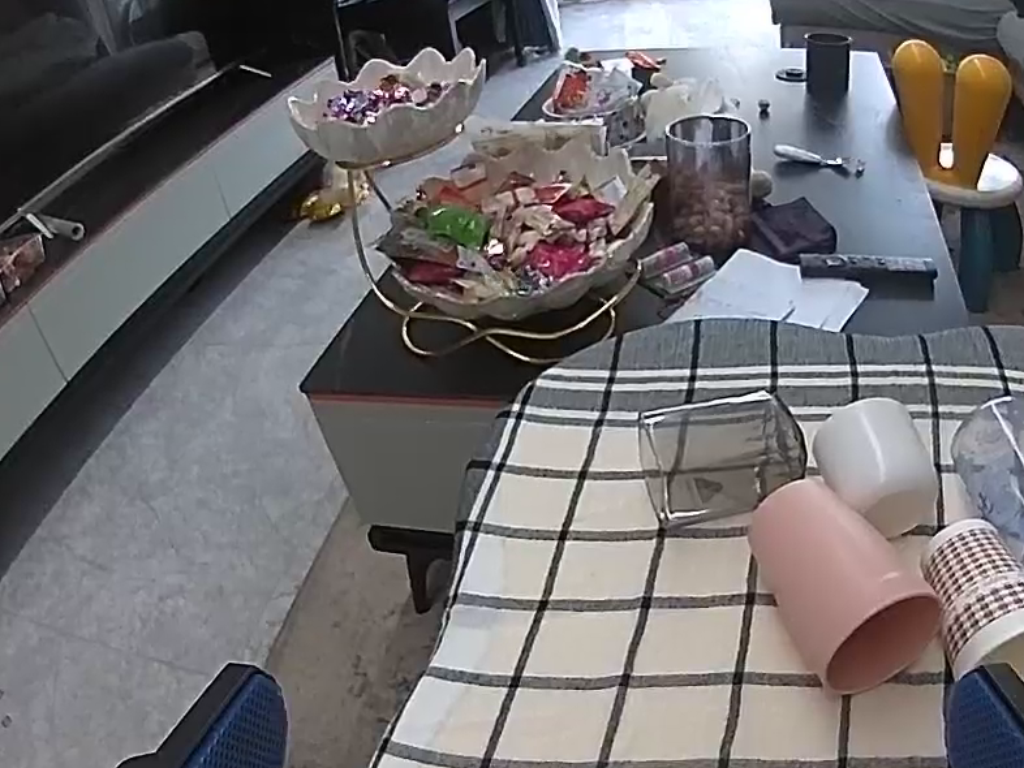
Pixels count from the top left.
**Do you know how wide the pink cup at (860, 615) is? Use a full sentence.**
A gripper closing on the pink cup at (860, 615) needs an opening of about 69 mm.

**Between the white cup at (874, 456) and the pink cup at (860, 615), which is further from where the shot was taken? Use a full sentence.**
Of the pink cup at (860, 615) and the white cup at (874, 456), the one sitting further away is the white cup.

